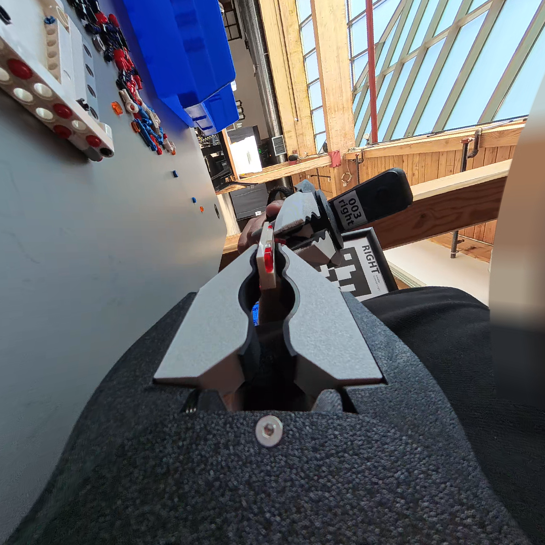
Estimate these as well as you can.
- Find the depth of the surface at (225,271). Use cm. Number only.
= 11
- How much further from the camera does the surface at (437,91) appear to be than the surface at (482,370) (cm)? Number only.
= 387
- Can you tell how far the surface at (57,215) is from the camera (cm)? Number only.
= 10
